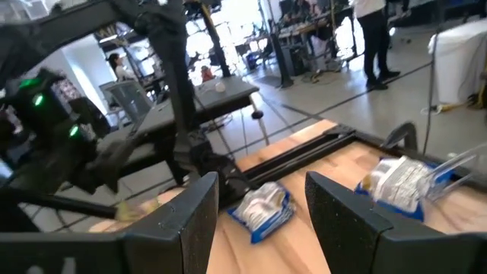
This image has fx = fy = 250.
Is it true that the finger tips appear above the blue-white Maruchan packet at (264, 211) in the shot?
Yes.
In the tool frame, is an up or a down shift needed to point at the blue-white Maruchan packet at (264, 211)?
Down.
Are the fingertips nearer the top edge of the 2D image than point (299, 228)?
Yes.
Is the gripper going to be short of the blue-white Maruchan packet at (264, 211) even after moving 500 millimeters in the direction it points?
No.
